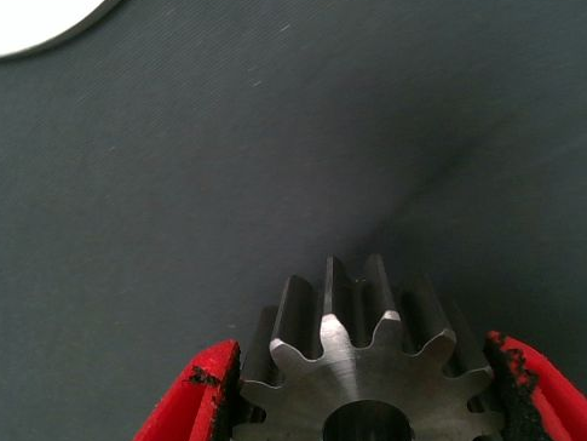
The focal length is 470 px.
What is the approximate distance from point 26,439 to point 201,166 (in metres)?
0.13

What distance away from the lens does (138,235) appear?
0.477 feet

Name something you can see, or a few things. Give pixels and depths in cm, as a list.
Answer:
- larger gear (364, 417): 8.6 cm

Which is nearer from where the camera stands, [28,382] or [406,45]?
[406,45]

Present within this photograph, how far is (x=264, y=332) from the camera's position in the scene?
3.62 inches

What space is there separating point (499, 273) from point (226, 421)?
0.329 feet

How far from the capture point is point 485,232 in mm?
138

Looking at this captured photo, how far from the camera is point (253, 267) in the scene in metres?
0.15

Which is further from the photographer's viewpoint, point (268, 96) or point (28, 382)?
point (28, 382)

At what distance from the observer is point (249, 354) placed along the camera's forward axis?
3.39 inches

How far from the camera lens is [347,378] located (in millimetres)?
77

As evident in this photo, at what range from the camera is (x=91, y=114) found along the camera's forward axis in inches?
5.32

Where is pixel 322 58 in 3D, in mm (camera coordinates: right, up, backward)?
(8, 43, -125)

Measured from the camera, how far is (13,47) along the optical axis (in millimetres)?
124

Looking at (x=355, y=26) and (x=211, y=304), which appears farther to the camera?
(x=211, y=304)

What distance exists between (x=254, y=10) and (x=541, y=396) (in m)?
0.11

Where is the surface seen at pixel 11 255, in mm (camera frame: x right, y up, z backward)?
(-88, -11, -151)

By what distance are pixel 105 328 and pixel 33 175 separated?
5.4cm
